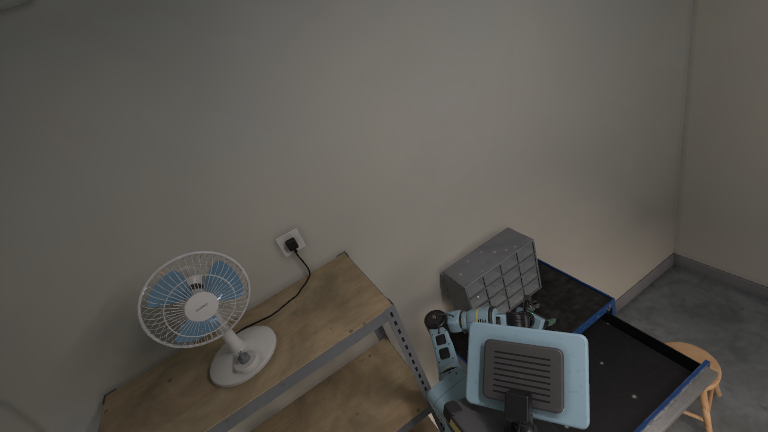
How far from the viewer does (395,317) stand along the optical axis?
1.120 m

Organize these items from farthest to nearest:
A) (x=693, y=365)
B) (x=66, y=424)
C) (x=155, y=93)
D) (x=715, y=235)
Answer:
(x=715, y=235), (x=693, y=365), (x=66, y=424), (x=155, y=93)

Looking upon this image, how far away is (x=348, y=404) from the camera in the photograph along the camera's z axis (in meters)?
1.450

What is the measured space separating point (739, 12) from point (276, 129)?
2.268 metres

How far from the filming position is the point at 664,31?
189.6 cm

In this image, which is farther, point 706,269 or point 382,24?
point 706,269

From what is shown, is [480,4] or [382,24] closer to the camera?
[382,24]

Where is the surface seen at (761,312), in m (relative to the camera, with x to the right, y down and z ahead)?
(2.340, 0.598, 2.299)

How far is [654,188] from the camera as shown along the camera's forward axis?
234.4 cm

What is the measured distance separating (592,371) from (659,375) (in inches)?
8.85

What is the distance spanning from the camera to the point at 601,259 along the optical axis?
232.4 cm

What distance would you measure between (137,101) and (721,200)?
304.4cm

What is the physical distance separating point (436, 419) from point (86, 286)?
4.042ft

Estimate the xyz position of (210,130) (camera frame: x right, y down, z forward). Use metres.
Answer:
(-0.510, -0.251, 1.089)

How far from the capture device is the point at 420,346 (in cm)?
181.1

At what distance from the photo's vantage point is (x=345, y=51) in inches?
47.04

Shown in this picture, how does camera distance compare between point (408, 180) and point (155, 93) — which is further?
point (408, 180)

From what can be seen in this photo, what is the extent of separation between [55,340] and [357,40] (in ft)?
4.199

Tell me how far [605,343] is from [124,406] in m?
1.794

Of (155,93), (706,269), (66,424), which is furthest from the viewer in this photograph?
(706,269)

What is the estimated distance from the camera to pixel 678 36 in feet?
6.436

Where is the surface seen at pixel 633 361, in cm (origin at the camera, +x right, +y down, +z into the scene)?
(100.1, 58.4, 148.9)

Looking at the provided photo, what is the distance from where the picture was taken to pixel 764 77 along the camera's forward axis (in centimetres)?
183.7
